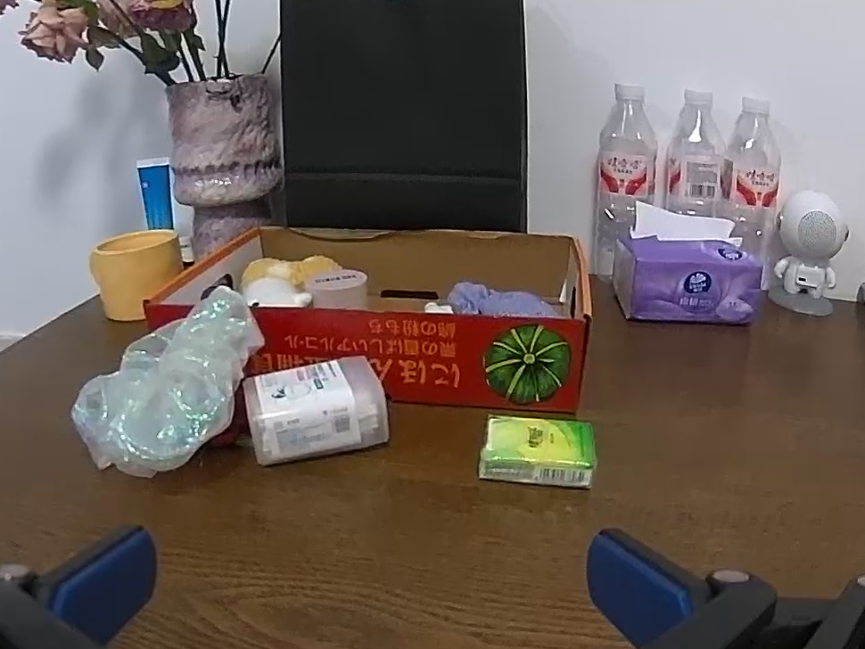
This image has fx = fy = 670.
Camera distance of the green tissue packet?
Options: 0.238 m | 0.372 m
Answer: 0.372 m
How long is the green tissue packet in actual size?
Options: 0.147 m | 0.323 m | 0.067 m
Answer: 0.067 m
